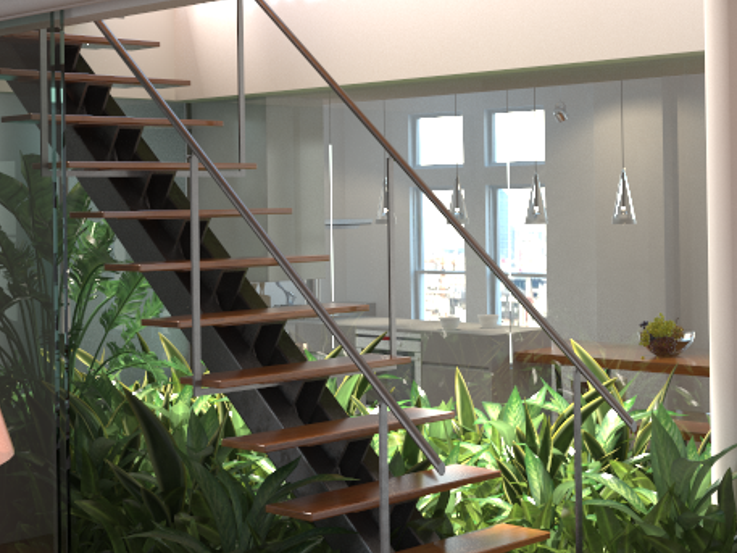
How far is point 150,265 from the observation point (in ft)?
15.0

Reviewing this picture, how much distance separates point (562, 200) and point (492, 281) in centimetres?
55

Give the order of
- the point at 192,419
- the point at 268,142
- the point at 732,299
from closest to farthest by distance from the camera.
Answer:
the point at 732,299 → the point at 192,419 → the point at 268,142

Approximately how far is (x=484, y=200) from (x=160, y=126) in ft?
5.72

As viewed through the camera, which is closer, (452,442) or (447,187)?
(452,442)

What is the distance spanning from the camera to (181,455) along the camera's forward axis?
4264 mm

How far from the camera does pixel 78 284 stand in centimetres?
612

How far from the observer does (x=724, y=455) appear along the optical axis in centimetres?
445

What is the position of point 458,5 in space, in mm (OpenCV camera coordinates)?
(400, -1209, 6330)

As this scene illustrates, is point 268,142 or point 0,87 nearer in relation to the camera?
point 0,87

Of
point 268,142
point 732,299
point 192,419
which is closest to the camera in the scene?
point 732,299

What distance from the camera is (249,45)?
7440 mm

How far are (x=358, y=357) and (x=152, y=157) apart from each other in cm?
184

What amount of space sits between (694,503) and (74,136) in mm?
2524

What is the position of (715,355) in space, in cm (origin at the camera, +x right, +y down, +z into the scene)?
(110, 25, 448)

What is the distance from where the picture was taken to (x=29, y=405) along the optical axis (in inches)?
179

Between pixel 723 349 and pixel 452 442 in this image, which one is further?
pixel 452 442

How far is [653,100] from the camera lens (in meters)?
5.75

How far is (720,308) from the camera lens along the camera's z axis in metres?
4.44

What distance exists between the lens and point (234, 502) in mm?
4181

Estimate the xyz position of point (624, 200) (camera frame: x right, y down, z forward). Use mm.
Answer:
(1066, -314, 5884)

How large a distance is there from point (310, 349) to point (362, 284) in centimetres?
52

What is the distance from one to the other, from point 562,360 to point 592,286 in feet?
1.22
